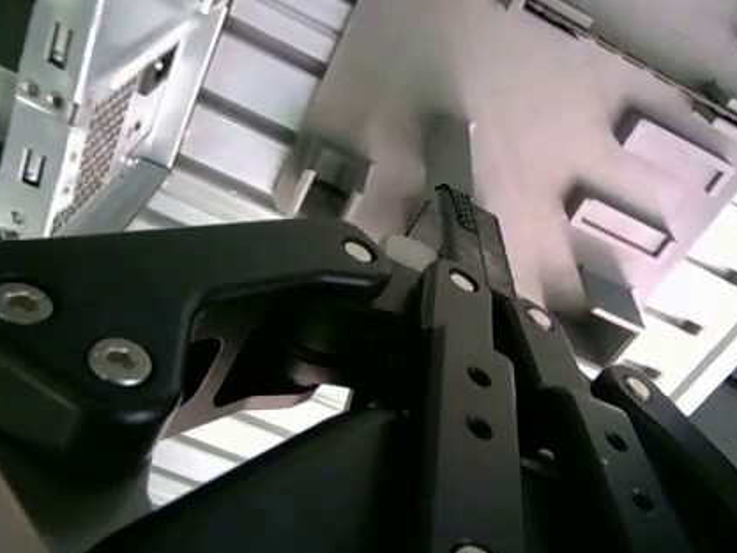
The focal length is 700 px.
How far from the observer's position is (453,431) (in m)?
0.083

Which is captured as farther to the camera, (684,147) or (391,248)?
(684,147)

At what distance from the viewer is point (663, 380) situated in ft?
1.421

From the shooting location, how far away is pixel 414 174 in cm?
36.7

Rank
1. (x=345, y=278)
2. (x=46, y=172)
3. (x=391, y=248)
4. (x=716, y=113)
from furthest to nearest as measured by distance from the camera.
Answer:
(x=716, y=113) > (x=46, y=172) > (x=391, y=248) > (x=345, y=278)

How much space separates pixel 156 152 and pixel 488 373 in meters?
0.309

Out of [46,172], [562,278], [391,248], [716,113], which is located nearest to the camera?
[391,248]

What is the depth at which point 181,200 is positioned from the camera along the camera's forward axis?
0.395 m

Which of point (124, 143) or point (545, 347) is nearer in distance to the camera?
point (545, 347)

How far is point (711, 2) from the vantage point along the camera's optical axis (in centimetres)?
30.9

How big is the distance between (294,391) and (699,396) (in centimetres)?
39.8

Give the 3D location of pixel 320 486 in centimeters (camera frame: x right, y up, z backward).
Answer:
(-0.5, -2.3, -7.8)

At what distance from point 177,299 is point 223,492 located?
2.8 cm

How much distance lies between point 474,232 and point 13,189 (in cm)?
13.5

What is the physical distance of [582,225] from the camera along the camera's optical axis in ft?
1.181

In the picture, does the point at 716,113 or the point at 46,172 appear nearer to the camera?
the point at 46,172

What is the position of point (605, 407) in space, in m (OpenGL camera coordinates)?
(0.036, -0.020, -0.103)

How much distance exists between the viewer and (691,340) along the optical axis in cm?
41.6

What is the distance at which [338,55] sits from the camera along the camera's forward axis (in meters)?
0.339

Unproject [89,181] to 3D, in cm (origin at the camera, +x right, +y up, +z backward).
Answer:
(-11.3, 3.9, -29.0)

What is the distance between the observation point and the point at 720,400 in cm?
143.2

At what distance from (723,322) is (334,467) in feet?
1.286

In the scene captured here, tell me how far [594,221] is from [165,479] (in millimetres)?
352
